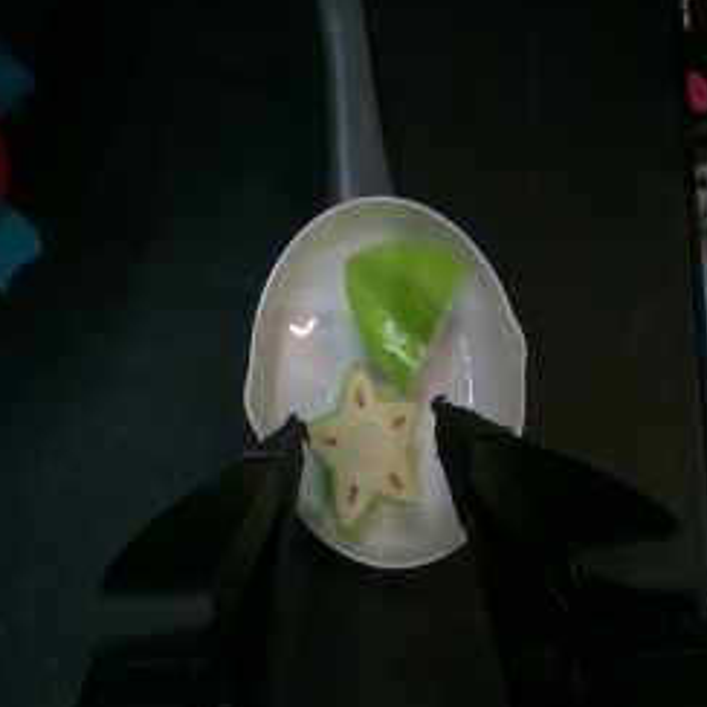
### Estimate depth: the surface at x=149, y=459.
18.2cm

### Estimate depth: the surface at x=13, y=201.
18.7cm

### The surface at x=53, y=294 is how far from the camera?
18.5cm

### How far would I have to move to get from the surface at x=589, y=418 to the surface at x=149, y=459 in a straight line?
20.4cm

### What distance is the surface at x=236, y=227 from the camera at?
20.3cm

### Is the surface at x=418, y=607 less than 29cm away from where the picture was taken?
yes

